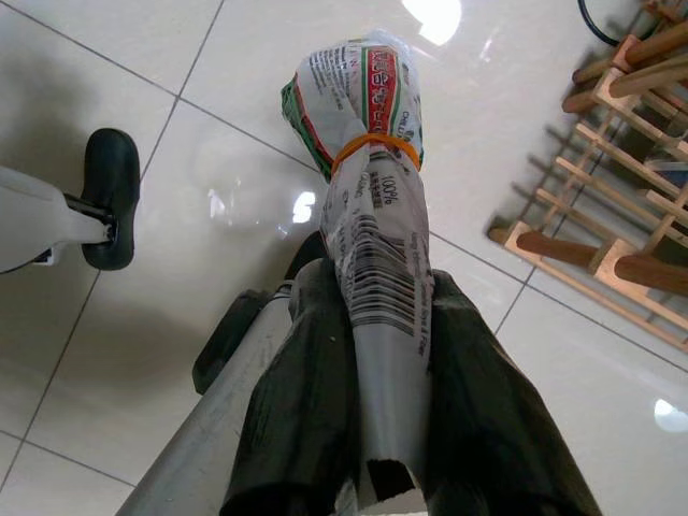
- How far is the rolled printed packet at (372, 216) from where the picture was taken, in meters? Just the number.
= 0.083
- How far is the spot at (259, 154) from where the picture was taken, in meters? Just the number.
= 0.593
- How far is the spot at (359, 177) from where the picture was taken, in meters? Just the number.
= 0.101
